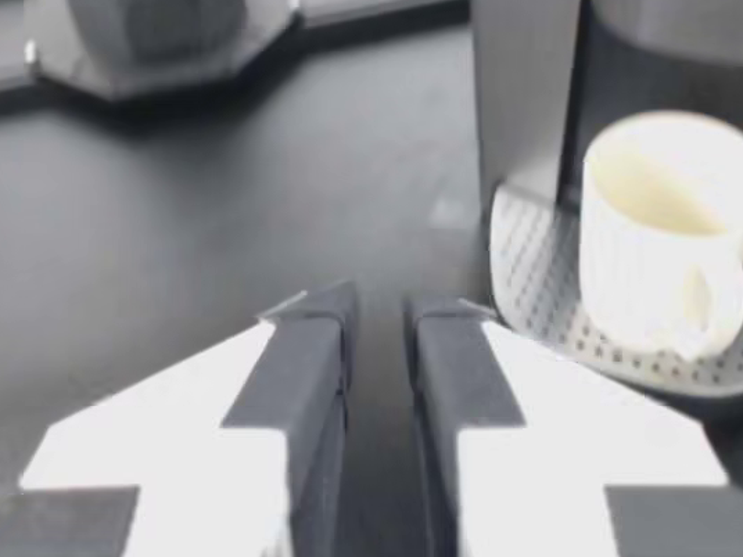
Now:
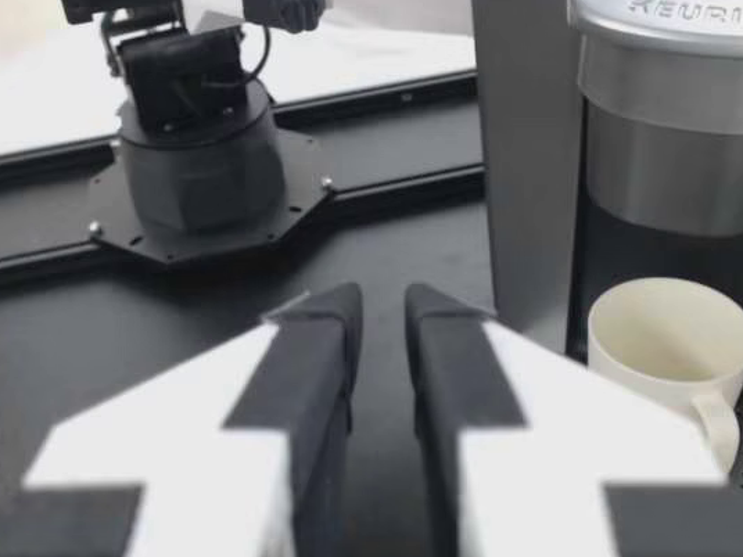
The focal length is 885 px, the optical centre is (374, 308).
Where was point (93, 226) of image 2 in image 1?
[30, 51]
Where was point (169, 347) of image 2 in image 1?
[117, 189]
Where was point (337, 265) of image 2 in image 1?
[305, 98]
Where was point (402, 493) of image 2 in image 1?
[371, 354]
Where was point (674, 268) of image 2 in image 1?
[688, 100]
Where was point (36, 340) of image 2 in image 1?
out of view
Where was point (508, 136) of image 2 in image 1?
out of view
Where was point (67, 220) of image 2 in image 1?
[2, 44]
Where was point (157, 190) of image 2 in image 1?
[98, 8]
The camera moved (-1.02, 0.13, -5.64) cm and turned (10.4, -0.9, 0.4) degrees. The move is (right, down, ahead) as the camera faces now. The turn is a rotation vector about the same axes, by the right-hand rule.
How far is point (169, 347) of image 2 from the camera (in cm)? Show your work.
Same point in image 1: (117, 189)
Lens distortion: small
Without the rotation = (117, 189) rotated by (-10.4, 0.9, -0.4) degrees = (134, 352)
Shift in x = 134 - 169 = -35 px
Pixels from centre = 134 - 374 = -240 px
Depth = (focal length * move right - pixels from centre * move ahead) / shift = (885 * (-1.02) - (-240) * (-5.64)) / (-35) = (-902.7 - 1353.6) / (-35) = -2256.3 / (-35) = 64.5 cm
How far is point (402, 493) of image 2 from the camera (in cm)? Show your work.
Same point in image 1: (371, 354)
Lens distortion: small
Without the rotation = (371, 354) rotated by (-10.4, 0.9, -0.4) degrees = (386, 518)
Shift in y = 518 - 493 = 25 px
Pixels from centre = 518 - 308 = 210 px
Depth = (focal length * move down - pixels from centre * move ahead) / shift = (885 * 0.13 - 210 * (-5.64)) / 25 = (115.05 - (-1184.4)) / 25 = 1299.45 / 25 = 52.0 cm
